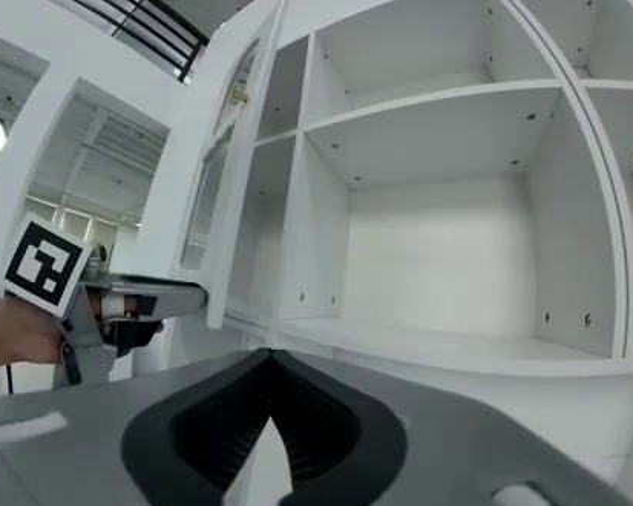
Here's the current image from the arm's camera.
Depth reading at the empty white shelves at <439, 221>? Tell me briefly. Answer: It's roughly 17.9 inches from the lens.
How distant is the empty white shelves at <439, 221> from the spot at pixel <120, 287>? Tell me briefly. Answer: approx 20.5 inches
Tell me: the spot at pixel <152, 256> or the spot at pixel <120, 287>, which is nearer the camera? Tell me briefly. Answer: Looks like the spot at pixel <120, 287>.
